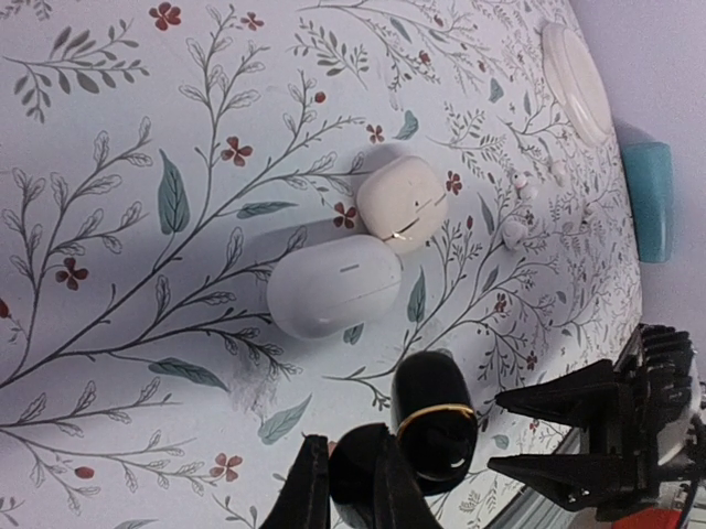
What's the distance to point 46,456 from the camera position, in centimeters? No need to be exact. 10 centimeters.
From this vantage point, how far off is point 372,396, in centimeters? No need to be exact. 19 centimeters.
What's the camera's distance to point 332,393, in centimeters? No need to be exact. 18 centimeters.
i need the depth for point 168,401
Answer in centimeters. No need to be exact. 13 centimeters.
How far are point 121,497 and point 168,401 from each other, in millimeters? 50 millimeters.
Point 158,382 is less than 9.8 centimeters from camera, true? No.
